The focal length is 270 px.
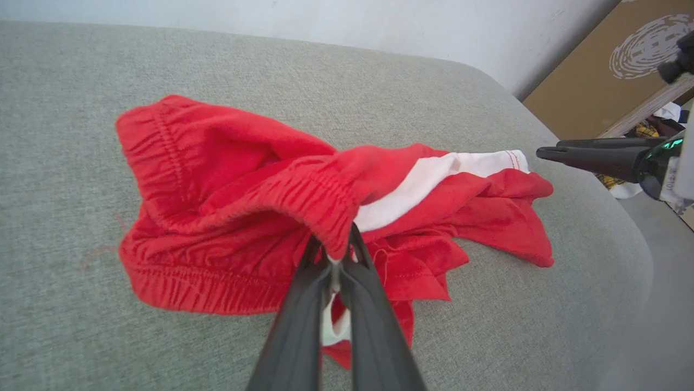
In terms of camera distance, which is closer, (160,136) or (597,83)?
(160,136)

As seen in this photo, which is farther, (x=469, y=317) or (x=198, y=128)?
(x=469, y=317)

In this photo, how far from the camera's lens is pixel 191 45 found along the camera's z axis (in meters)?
0.248

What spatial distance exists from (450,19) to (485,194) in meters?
0.514

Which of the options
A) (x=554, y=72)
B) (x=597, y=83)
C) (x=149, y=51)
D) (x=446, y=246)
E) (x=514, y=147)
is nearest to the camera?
(x=446, y=246)

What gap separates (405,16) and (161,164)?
0.565m

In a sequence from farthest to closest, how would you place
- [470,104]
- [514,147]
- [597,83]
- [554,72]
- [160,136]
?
[554,72], [597,83], [470,104], [514,147], [160,136]

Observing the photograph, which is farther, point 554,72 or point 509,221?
point 554,72

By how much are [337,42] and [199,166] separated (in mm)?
480

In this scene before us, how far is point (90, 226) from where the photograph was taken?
0.417 ft

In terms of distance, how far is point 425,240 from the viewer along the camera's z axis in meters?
0.162

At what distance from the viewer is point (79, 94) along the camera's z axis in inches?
6.76

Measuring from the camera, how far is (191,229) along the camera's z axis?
10.7cm

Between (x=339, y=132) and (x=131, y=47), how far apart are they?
197 millimetres

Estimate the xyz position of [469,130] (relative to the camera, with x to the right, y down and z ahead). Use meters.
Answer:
(0.148, -0.079, 0.324)

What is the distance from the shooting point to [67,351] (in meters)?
0.101

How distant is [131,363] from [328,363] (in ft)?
0.285

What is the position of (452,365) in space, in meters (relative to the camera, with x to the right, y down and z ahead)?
(0.064, 0.104, 0.164)

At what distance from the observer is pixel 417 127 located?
0.283 m

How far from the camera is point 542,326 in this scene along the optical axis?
21.1 cm

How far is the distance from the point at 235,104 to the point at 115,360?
0.582ft

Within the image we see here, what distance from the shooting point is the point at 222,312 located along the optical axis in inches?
4.49

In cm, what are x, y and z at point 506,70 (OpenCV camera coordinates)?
(47.7, -37.4, 78.0)
